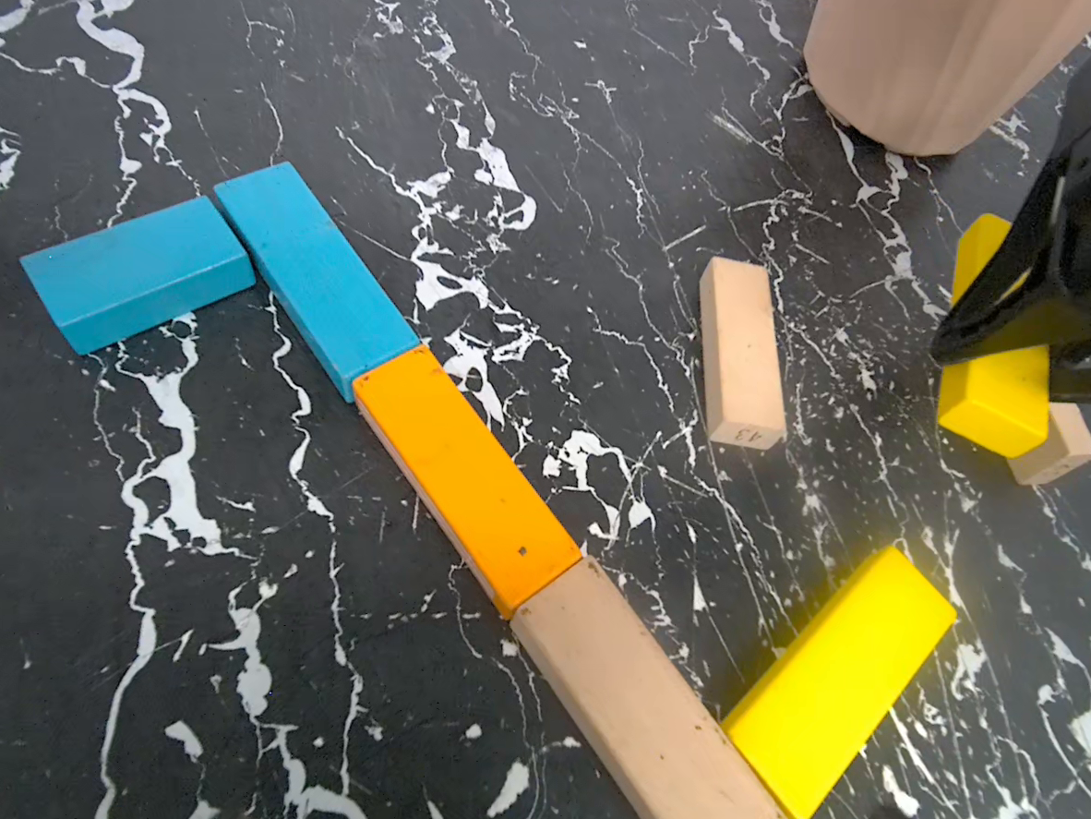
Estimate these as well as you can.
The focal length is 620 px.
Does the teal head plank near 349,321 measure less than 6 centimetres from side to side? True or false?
true

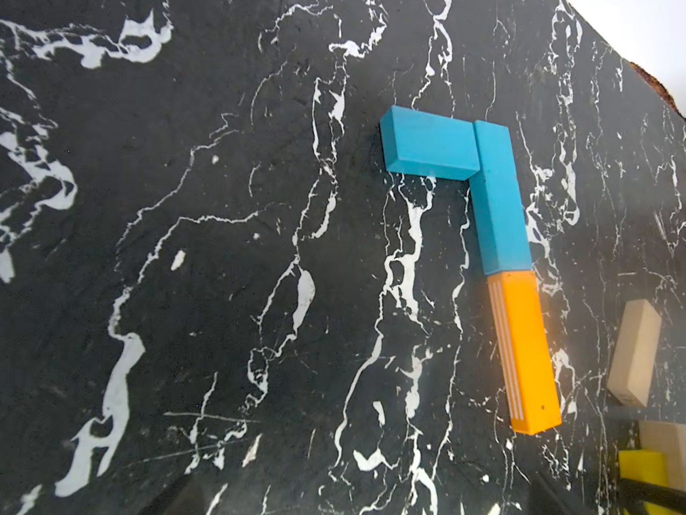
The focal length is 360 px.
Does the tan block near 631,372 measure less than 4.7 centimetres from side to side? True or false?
true

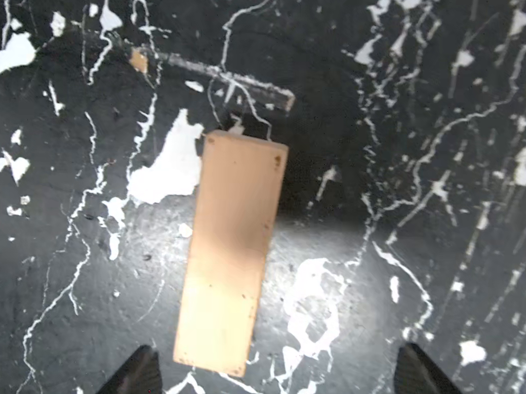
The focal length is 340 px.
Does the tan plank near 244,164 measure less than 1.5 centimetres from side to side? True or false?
false

